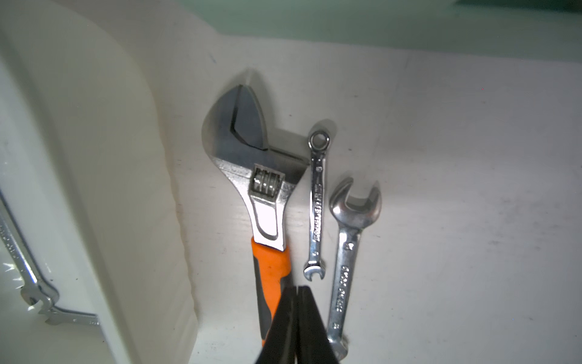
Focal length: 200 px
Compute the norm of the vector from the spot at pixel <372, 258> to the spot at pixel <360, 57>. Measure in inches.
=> Approx. 4.5 inches
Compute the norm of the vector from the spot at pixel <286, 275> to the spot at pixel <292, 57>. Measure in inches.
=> Approx. 4.6 inches
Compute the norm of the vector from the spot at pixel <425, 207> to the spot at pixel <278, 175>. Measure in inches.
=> Approx. 3.6 inches
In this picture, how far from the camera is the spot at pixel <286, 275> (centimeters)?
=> Approx. 13.2 centimeters
